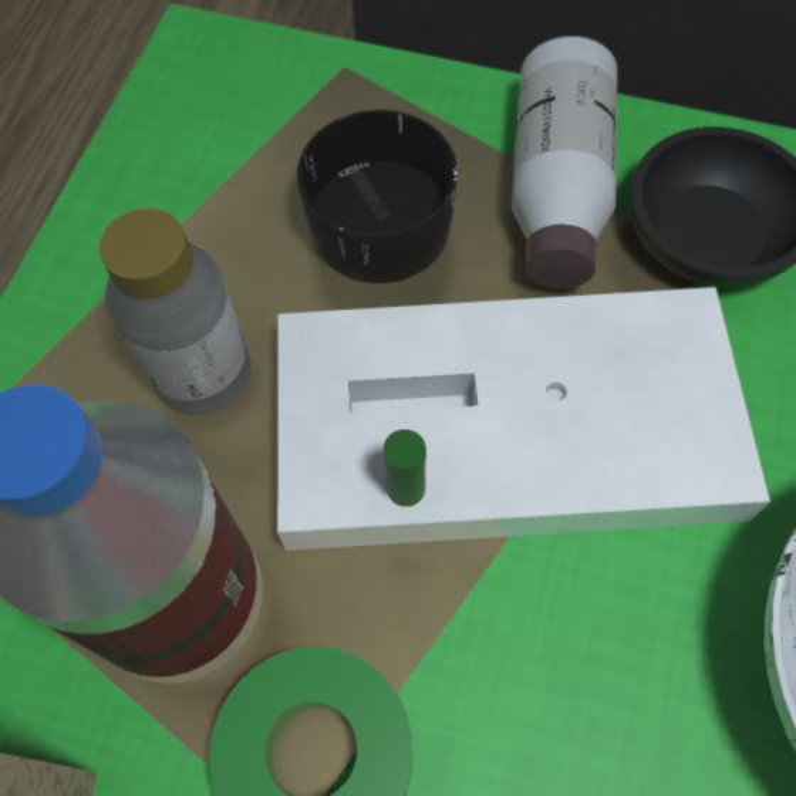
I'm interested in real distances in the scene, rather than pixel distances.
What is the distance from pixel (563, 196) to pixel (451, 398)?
~0.099 metres
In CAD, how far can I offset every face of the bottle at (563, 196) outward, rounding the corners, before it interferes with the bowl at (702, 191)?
~0.007 metres
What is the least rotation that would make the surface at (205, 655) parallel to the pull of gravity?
~0°
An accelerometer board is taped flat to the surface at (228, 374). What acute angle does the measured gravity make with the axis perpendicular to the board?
~90°
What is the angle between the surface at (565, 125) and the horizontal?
~8°
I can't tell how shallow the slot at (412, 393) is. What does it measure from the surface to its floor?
~0.020 metres
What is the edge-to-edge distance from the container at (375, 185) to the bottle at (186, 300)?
~0.053 metres
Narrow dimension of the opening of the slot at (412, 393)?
~0.015 metres
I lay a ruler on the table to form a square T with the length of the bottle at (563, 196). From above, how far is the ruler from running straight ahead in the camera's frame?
~83°
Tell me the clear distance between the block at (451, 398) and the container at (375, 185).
~0.026 metres
